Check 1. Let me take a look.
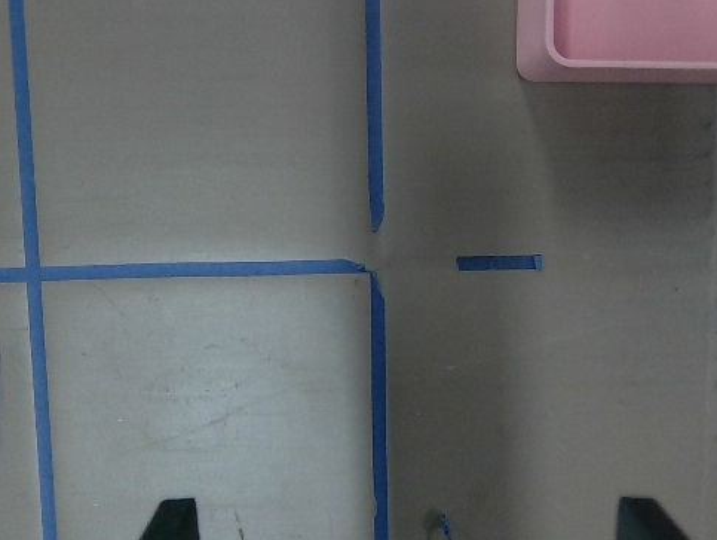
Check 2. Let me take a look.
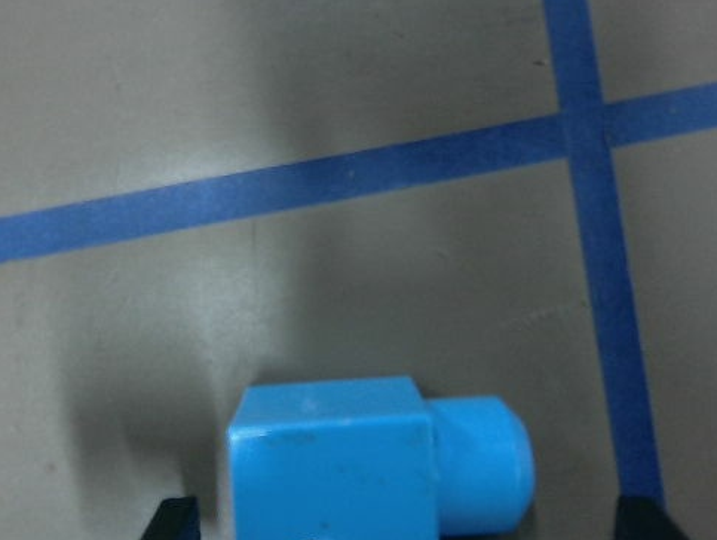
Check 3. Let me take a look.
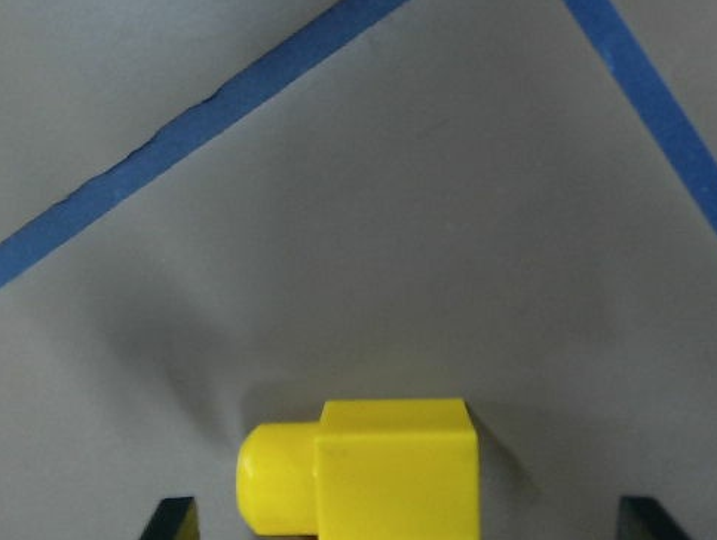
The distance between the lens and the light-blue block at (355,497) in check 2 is 127 millimetres.
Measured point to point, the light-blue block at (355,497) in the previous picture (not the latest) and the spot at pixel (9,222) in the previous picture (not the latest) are 96 millimetres apart.
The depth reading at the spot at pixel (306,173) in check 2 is 153 millimetres.
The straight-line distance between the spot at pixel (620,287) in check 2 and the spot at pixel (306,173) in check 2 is 76 millimetres.
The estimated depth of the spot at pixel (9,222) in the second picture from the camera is 152 millimetres.
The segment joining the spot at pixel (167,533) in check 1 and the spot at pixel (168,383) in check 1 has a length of 378 millimetres.
